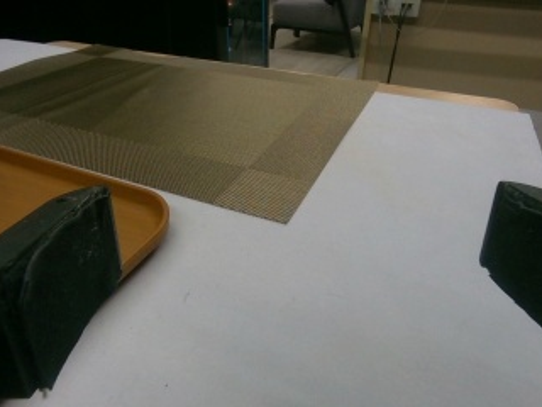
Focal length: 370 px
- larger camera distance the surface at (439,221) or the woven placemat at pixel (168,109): the woven placemat at pixel (168,109)
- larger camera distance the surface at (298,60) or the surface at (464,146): the surface at (298,60)
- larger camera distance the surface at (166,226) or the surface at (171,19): the surface at (171,19)
